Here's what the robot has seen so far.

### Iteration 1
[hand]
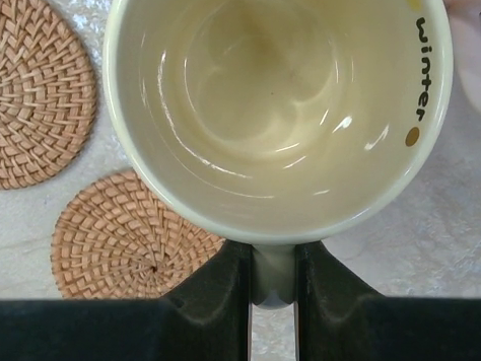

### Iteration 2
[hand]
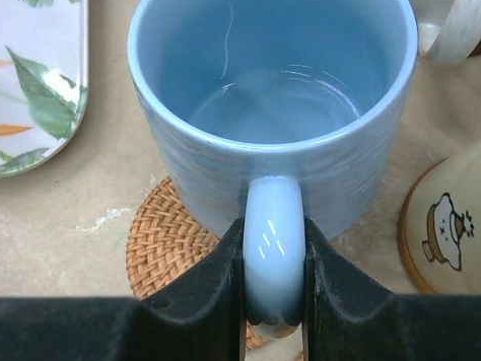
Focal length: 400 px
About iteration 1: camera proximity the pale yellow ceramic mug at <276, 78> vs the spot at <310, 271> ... the spot at <310, 271>
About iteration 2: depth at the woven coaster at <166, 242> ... 20.9 cm

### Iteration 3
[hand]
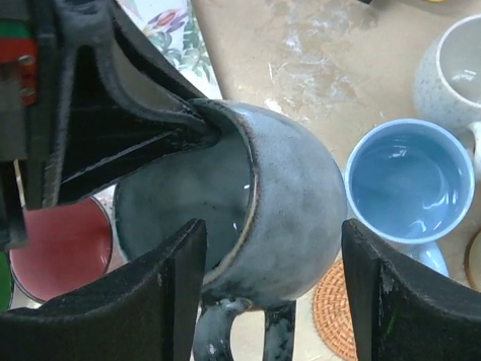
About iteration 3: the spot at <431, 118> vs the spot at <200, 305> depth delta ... 15.5 cm
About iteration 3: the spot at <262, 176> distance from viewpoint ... 14.2 cm
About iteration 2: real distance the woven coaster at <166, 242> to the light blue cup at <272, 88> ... 9.4 cm
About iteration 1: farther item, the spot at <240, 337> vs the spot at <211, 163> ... the spot at <211, 163>
